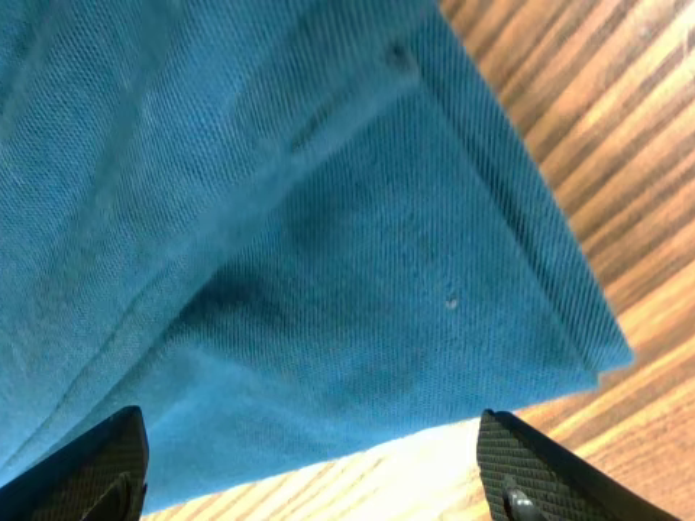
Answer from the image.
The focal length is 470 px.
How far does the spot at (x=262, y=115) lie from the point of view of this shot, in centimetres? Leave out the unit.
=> 10
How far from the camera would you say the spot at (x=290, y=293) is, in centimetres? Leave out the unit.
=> 13
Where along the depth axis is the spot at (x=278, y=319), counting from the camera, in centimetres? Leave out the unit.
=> 14
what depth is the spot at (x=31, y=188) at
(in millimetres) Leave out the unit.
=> 123
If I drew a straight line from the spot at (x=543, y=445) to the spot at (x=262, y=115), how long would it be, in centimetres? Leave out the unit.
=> 9
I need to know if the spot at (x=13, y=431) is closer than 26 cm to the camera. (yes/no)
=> yes
